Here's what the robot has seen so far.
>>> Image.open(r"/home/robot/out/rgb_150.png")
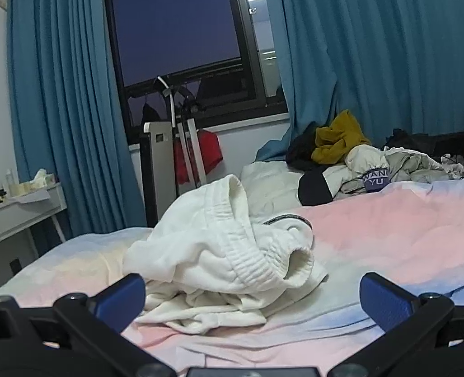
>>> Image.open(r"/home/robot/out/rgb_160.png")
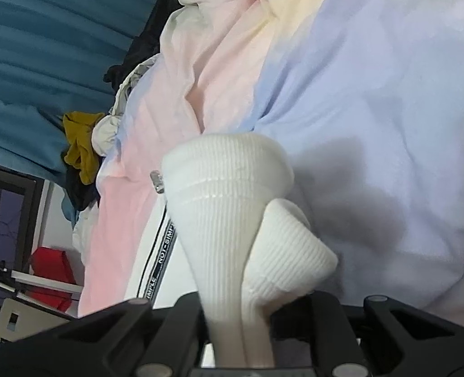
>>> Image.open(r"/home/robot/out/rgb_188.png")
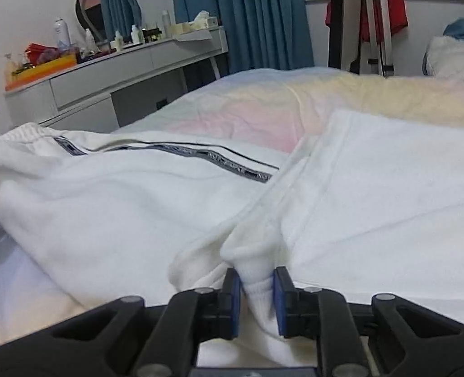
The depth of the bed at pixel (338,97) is 0.54 metres.
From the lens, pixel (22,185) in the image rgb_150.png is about 1.81 metres away.
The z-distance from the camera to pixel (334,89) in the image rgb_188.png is 0.57 metres.
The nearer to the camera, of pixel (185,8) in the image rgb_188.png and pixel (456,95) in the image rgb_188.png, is pixel (456,95) in the image rgb_188.png.
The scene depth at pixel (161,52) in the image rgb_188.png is 1.56 metres.
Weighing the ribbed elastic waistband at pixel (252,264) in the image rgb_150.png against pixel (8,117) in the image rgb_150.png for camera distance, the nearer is the ribbed elastic waistband at pixel (252,264) in the image rgb_150.png.
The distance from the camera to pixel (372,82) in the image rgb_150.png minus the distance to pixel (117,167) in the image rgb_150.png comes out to -0.35 metres.
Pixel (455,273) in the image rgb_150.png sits 0.38 metres from the camera.
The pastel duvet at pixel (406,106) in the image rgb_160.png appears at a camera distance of 0.14 metres.
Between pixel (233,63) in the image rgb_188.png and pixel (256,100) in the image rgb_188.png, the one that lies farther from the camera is pixel (233,63) in the image rgb_188.png.
